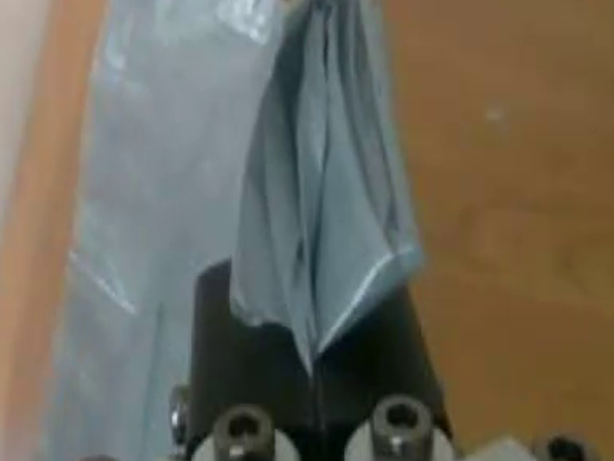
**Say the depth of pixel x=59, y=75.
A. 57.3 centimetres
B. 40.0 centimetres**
B. 40.0 centimetres

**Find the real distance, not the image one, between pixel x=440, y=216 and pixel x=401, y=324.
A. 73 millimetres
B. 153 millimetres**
B. 153 millimetres

